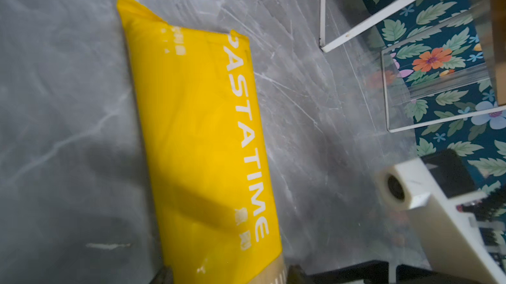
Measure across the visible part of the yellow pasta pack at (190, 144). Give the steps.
True size ≈ 7.2 cm
Opposite edges: (146, 153), (262, 132)
Size in the image = √((262 − 146)² + (153 − 132)²) = 118 px
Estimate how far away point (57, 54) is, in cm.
10.0
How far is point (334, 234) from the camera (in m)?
0.243
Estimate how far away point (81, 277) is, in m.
0.093
